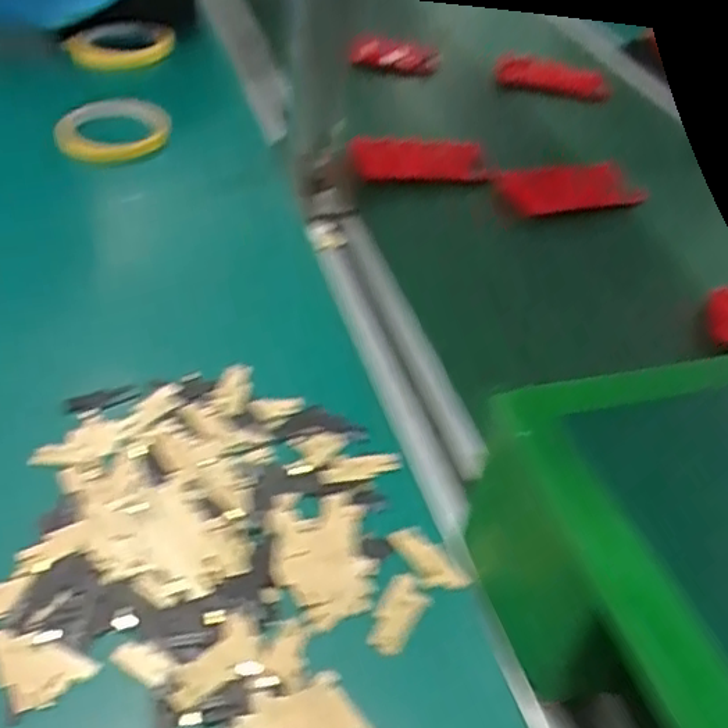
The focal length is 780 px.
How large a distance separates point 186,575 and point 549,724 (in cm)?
17.3

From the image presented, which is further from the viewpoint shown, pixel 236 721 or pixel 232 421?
pixel 232 421

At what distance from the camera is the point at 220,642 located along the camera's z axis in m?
0.342

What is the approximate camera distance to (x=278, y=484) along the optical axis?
0.406 m

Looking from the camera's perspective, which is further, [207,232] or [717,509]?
[207,232]

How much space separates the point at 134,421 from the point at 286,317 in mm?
608

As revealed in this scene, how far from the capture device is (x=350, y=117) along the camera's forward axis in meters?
0.838

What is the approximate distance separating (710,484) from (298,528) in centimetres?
19.4

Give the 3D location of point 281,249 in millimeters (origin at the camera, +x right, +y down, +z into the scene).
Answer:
(-95, -132, 890)

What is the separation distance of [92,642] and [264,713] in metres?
0.084

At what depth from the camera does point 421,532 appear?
0.392 meters

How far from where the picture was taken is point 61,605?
0.350 metres

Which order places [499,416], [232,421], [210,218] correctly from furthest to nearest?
[210,218] > [232,421] > [499,416]

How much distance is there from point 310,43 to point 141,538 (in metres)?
0.353

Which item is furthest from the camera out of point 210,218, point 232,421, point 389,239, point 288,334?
point 288,334

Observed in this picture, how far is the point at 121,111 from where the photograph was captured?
0.695 metres

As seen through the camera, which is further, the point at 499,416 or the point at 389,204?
the point at 389,204

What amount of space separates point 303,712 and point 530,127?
26.84 inches

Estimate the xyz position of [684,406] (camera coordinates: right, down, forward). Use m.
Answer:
(0.138, 0.018, 0.334)

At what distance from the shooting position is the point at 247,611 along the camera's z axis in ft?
1.158

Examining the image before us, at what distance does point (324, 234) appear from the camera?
0.565m

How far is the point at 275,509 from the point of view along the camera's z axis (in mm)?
396

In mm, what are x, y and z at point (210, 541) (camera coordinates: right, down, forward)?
(-74, 85, 372)
